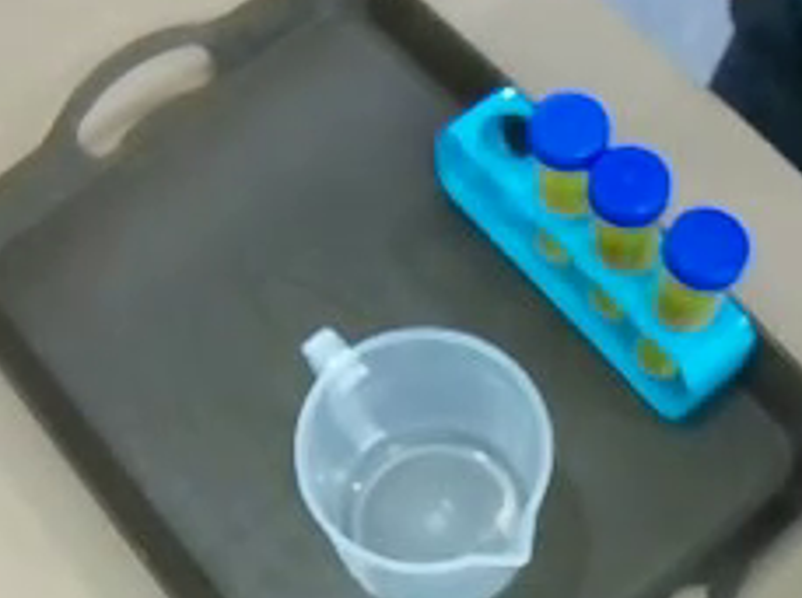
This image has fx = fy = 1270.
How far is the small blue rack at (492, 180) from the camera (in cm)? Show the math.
Physical size ≈ 17.5 cm
Edges: (458, 118), (723, 383)
Size in the image = sqrt((723 - 458)^2 + (383 - 118)^2) = 375 px
Depth = focal length * physical size / size in the image = 1270 * 17.5 / 375 = 59.3 cm
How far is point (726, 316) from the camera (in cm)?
54.4
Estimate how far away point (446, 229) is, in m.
0.624
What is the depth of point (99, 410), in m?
0.603
